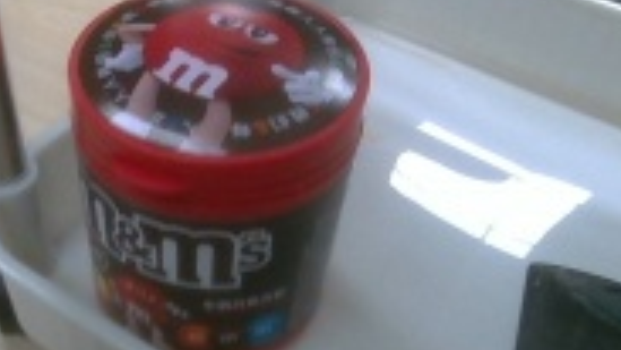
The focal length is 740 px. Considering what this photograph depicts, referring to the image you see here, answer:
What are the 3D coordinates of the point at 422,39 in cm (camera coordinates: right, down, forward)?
(4.3, -5.4, 31.9)

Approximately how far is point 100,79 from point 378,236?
0.122 m

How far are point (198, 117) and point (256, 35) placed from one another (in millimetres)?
29

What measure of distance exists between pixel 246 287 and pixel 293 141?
0.041 meters

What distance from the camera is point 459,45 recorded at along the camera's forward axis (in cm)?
31.4

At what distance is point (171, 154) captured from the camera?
14.7 cm

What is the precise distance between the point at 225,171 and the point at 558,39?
0.190m

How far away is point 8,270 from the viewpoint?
6.53 inches

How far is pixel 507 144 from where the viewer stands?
0.952ft

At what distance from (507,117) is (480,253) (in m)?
0.068

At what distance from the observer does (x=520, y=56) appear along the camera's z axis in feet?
1.006

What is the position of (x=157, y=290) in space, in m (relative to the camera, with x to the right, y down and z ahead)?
(-0.037, 0.028, 0.174)

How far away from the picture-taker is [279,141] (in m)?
0.152

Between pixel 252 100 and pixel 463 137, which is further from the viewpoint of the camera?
pixel 463 137

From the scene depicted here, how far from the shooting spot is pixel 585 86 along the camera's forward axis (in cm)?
30.2

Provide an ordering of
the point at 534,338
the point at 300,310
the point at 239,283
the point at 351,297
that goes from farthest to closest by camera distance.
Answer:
the point at 351,297 → the point at 300,310 → the point at 239,283 → the point at 534,338

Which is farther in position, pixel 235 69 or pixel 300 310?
pixel 300 310

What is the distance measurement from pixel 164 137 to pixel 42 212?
7.1cm

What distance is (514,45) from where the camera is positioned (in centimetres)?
30.6

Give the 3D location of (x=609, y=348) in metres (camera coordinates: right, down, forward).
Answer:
(0.031, 0.018, 0.082)

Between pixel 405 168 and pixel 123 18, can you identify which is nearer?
pixel 123 18

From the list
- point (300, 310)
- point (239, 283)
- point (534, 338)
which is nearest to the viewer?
point (534, 338)

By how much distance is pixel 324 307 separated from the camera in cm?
22.7
